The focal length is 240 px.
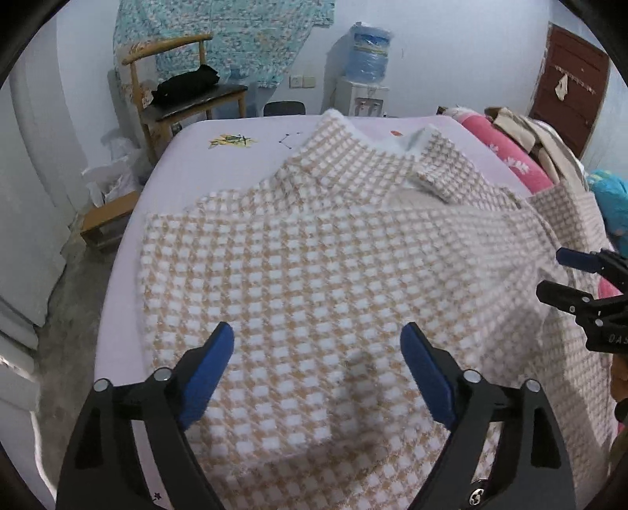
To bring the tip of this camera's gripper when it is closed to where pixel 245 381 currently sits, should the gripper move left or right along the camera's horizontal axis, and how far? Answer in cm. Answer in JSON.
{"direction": "left", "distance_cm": 3.5}

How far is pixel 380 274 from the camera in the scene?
0.524 feet

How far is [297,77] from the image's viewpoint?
3.853 feet

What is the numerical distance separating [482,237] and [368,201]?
121 millimetres

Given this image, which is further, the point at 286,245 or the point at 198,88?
the point at 198,88

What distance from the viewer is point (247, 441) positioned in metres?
0.093

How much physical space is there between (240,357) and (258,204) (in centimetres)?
12.5

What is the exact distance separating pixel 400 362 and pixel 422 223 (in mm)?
126

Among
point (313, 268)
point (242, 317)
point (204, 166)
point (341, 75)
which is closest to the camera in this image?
point (242, 317)

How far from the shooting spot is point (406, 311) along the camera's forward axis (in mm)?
142

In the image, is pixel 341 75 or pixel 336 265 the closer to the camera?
pixel 336 265

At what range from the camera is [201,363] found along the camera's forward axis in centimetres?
7.8

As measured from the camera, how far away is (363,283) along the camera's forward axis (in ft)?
0.506

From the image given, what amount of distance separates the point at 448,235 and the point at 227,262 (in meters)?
0.181

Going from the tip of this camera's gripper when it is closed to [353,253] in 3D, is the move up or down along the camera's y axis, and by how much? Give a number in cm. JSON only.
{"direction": "up", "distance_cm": 4.2}

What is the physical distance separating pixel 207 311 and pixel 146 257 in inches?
2.35

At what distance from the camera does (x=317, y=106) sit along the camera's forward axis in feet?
4.461

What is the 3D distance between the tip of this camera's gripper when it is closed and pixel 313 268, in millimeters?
42

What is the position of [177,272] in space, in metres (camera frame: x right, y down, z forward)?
(-0.088, 0.006, 0.139)

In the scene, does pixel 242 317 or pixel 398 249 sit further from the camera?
pixel 398 249

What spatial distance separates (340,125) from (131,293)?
263mm

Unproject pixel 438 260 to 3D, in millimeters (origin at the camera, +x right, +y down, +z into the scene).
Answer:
(98, -2, 172)

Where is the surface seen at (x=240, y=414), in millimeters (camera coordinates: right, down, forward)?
(-37, 76, 101)

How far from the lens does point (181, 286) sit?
5.34 inches

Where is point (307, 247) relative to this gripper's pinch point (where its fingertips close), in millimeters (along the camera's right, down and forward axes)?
(-4, -46, 38)

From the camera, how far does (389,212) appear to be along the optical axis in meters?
0.197

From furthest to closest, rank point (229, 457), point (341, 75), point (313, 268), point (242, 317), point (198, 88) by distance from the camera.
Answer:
1. point (341, 75)
2. point (198, 88)
3. point (313, 268)
4. point (242, 317)
5. point (229, 457)
